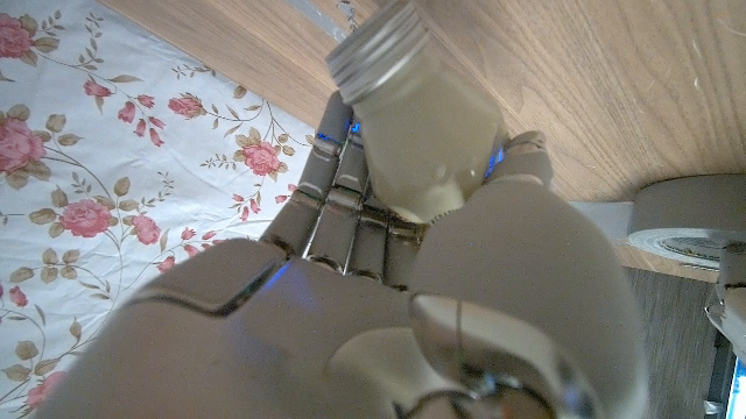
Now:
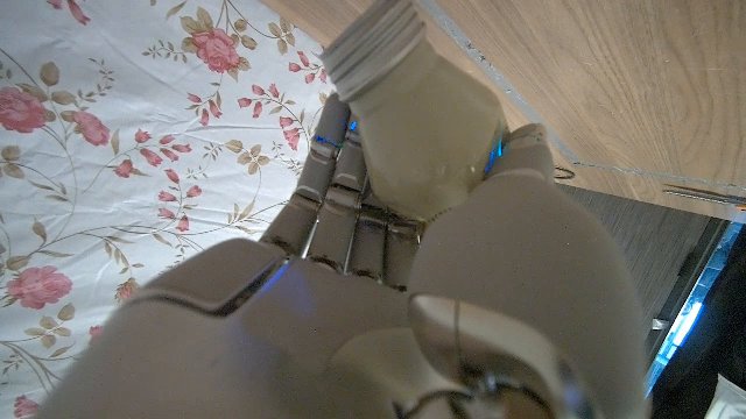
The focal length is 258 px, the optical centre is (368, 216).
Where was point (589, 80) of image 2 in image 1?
[594, 179]
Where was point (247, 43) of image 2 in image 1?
[287, 151]
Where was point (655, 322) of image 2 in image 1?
[708, 406]
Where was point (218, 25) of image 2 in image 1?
[265, 139]
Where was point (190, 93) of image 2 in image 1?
[235, 194]
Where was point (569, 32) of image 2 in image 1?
[574, 147]
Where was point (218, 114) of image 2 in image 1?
[257, 210]
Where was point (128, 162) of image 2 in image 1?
[172, 258]
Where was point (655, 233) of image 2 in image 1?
[675, 301]
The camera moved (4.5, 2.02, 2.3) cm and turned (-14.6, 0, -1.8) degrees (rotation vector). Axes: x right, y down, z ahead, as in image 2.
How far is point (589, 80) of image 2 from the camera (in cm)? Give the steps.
In image 1: (594, 179)
Lens distortion: small, but non-square pixels can throw off triangulation
Depth ≈ 26.2 cm
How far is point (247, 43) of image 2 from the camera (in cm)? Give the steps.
In image 1: (287, 151)
Lens distortion: small, but non-square pixels can throw off triangulation
Depth ≈ 39.7 cm
